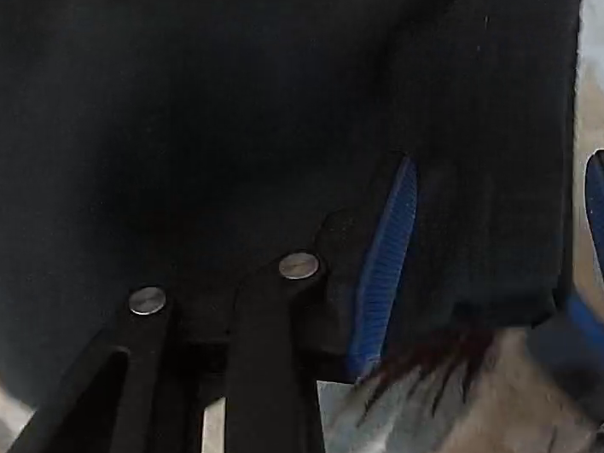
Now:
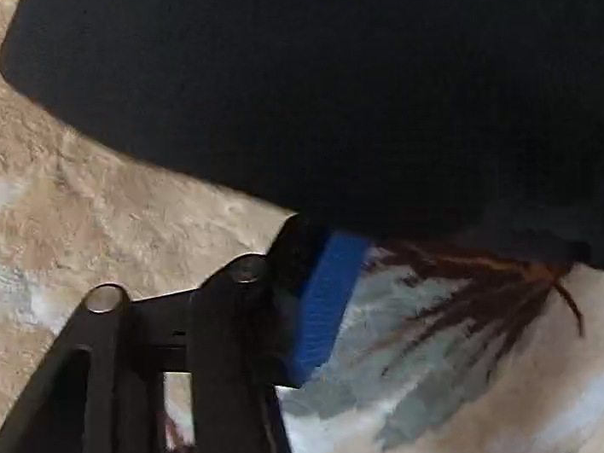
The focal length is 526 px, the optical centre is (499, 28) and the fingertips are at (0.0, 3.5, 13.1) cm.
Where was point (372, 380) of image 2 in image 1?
[352, 432]
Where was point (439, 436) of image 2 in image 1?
out of view
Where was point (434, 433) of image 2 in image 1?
out of view
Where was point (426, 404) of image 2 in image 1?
[413, 436]
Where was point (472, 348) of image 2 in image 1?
[433, 386]
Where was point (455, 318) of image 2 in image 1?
[402, 371]
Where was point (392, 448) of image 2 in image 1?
out of view
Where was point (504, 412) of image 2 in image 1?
[505, 418]
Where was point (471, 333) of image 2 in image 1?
[424, 376]
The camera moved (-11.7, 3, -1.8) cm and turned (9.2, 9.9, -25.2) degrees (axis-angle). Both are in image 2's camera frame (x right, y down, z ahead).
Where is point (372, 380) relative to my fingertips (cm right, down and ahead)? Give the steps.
Same point in image 1: (352, 432)
Lens distortion: too large to triangulate
Depth by eye ≈ 14.0 cm
Right of the camera ≈ -4.1 cm
Down from the camera ≈ 11.5 cm
Offset = (right, down, depth) − fingertips = (-4.1, 11.5, 14.0) − (0.0, 3.5, 13.1) = (-4.1, 8.0, 0.9) cm
Between the fingers? no
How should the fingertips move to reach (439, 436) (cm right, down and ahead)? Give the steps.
Same point in image 1: out of view, so can't triangulate
Depth by eye ≈ 15.7 cm
Right of the camera ≈ -2.3 cm
Down from the camera ≈ 15.7 cm
Offset = (right, down, depth) − fingertips = (-2.3, 15.7, 15.7) − (0.0, 3.5, 13.1) = (-2.3, 12.2, 2.6) cm
Between the fingers? no
